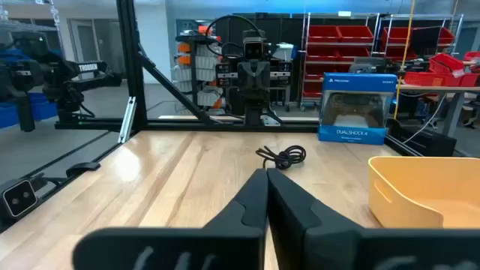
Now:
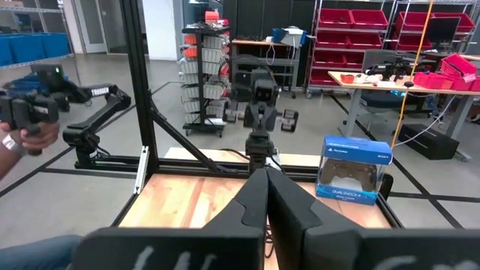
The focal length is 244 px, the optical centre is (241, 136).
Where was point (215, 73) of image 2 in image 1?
[209, 79]
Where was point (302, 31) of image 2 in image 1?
[292, 46]
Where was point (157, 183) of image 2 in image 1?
[145, 136]
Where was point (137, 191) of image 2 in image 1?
[122, 141]
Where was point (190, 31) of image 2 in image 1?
[183, 38]
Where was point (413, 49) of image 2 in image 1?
[399, 60]
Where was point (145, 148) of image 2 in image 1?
[132, 98]
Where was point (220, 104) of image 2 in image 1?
[214, 113]
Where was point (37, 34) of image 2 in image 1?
hidden
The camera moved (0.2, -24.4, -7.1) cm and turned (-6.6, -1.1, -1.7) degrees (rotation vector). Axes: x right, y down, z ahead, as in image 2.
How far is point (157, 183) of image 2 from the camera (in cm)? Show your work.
Same point in image 1: (145, 136)
Lens distortion: small
Corrected for the turn = (145, 136) rotated by (6.6, 1.1, 1.7) degrees = (150, 105)
Disparity in y = 105 - 183 = -78 px
Pixels from centre = 105 - 136 = -31 px
Depth = (focal length * move down - pixels from centre * move ahead) / disparity = (244 * (-24.4) - (-31) * (-7.1)) / (-78) = (-5953.6 - 220.1) / (-78) = -6173.7 / (-78) = 79.1 cm
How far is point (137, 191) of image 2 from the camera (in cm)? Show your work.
Same point in image 1: (122, 141)
Lens distortion: small
Corrected for the turn = (122, 141) rotated by (6.6, 1.1, 1.7) degrees = (127, 109)
Disparity in y = 109 - 191 = -82 px
Pixels from centre = 109 - 136 = -27 px
Depth = (focal length * move down - pixels from centre * move ahead) / disparity = (244 * (-24.4) - (-27) * (-7.1)) / (-82) = (-5953.6 - 191.7) / (-82) = -6145.3 / (-82) = 74.9 cm
